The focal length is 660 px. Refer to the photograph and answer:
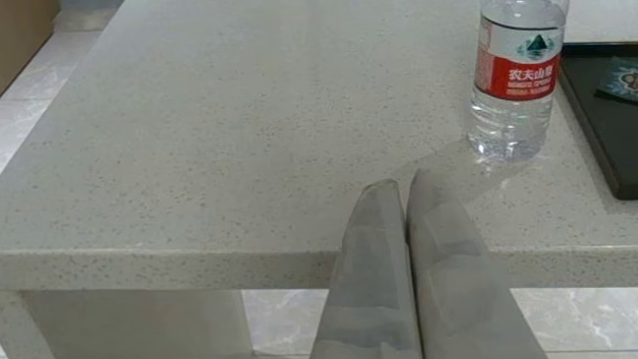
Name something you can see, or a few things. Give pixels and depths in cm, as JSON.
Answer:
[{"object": "bottle", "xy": [521, 18], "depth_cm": 47.4}]

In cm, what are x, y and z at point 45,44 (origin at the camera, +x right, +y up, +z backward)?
(-120.3, 59.0, -305.0)

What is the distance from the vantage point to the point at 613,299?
4.979 ft

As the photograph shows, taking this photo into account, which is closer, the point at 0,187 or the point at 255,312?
the point at 0,187

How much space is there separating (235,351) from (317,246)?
0.866 m

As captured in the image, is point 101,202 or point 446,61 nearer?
point 101,202

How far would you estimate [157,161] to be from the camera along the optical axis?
570 millimetres

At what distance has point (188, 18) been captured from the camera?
82.8 centimetres

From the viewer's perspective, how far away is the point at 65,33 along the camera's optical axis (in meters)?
3.176

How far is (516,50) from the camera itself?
19.11 inches

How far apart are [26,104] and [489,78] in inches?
94.23

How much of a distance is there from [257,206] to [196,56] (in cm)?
28.1

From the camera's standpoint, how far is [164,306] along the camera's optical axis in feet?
2.778

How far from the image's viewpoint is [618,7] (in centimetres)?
79.4

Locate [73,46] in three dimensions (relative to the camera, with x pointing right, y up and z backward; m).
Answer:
(-1.071, 0.578, -3.029)

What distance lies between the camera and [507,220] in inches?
19.20

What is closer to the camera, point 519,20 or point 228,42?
point 519,20

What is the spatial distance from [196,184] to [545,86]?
282 millimetres
